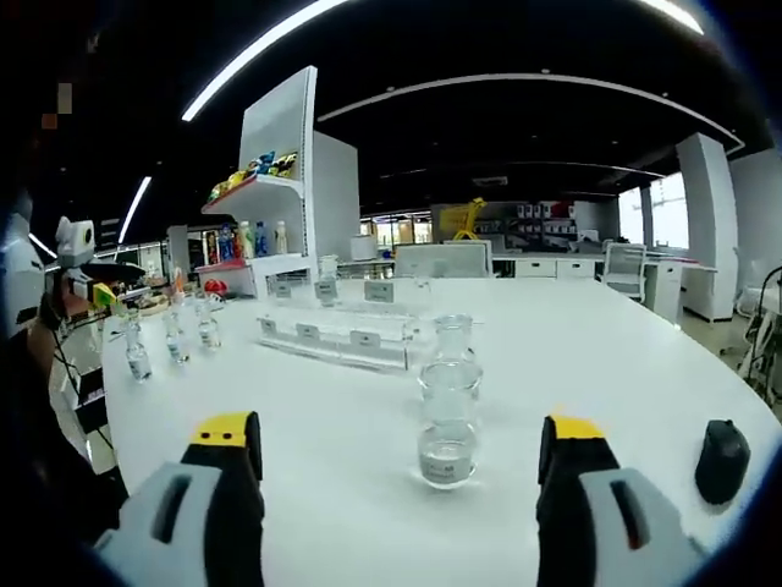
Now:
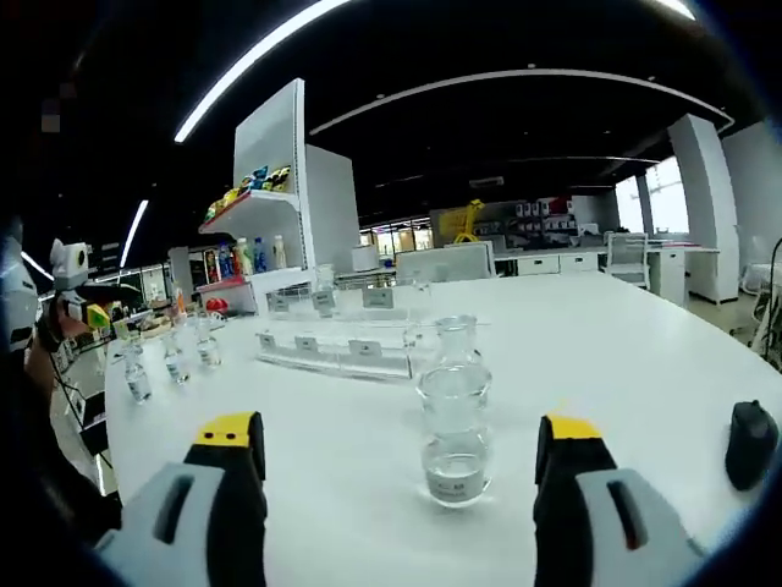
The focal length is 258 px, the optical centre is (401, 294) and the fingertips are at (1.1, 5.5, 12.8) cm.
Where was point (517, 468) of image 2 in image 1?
[511, 465]
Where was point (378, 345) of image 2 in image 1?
[377, 337]
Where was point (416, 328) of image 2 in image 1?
[414, 322]
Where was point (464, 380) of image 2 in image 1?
[460, 375]
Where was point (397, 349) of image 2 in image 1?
[396, 341]
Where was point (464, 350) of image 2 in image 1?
[459, 348]
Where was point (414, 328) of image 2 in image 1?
[413, 322]
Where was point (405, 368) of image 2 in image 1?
[401, 360]
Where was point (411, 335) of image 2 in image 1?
[409, 329]
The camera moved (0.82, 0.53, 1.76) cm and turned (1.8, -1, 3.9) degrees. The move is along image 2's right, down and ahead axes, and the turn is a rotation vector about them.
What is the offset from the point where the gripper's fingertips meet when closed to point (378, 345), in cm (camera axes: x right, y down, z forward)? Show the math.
In image 1: (377, 337)
Lens distortion: small
Without the rotation = (377, 337) rotated by (-1.8, 1, -3.9) degrees = (385, 347)
Disparity in x = 385 - 378 = 7 px, too small to triangulate
Depth ≈ 33.1 cm
Right of the camera ≈ -3.0 cm
Down from the camera ≈ 6.7 cm
Offset = (right, down, depth) - fingertips = (-3.0, 6.7, 33.1) - (1.1, 5.5, 12.8) = (-4.1, 1.2, 20.3) cm
If I closed now, would that point be between the fingertips? no
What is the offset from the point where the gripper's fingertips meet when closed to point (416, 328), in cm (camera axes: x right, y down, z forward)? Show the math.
In image 1: (414, 322)
Lens distortion: small
Without the rotation = (414, 322) rotated by (-1.8, 1, -3.9) degrees = (421, 329)
Disparity in x = 421 - 416 = 5 px, too small to triangulate
Depth ≈ 35.6 cm
Right of the camera = (x - centre x) * depth / focal length = (416 - 401) * 35.6 / 258 = 2.1 cm
Down from the camera = (y - centre y) * depth / focal length = (328 - 294) * 35.6 / 258 = 4.7 cm
Offset = (right, down, depth) - fingertips = (2.1, 4.7, 35.6) - (1.1, 5.5, 12.8) = (1.0, -0.8, 22.8) cm
If I closed now, would that point be between the fingertips? no
